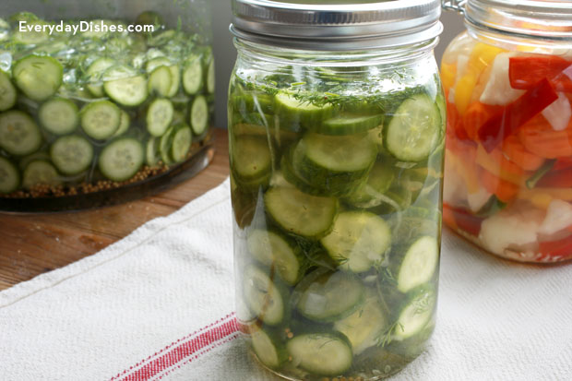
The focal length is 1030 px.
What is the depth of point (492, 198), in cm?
59.2
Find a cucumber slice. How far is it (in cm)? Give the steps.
Location: (334, 161)
Edge pixels: (291, 160), (374, 161)
Size in the image = √((374 − 291)² + (161 − 160)²) = 83 px
True size ≈ 3.6 cm
Depth = focal length × true size ÷ size in the image = 1030 × 3.6 ÷ 83 = 44.7 cm
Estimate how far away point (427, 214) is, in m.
0.49
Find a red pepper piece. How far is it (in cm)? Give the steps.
Location: (517, 114)
Edge pixels: (481, 142), (552, 87)
Size in the image = √((552 − 481)² + (142 − 87)²) = 90 px
True size ≈ 5.0 cm
Depth = focal length × true size ÷ size in the image = 1030 × 5.0 ÷ 90 = 57.2 cm
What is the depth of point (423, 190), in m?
0.48
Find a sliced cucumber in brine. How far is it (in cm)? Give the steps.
Location: (301, 211)
Edge pixels: (264, 198), (333, 221)
Size in the image = √((333 − 264)² + (221 − 198)²) = 73 px
True size ≈ 3.3 cm
Depth = focal length × true size ÷ size in the image = 1030 × 3.3 ÷ 73 = 46.6 cm
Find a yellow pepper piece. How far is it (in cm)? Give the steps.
Location: (473, 74)
Edge pixels: (457, 109), (488, 44)
Size in the image = √((488 − 457)² + (109 − 44)²) = 72 px
True size ≈ 4.1 cm
Depth = focal length × true size ÷ size in the image = 1030 × 4.1 ÷ 72 = 58.7 cm
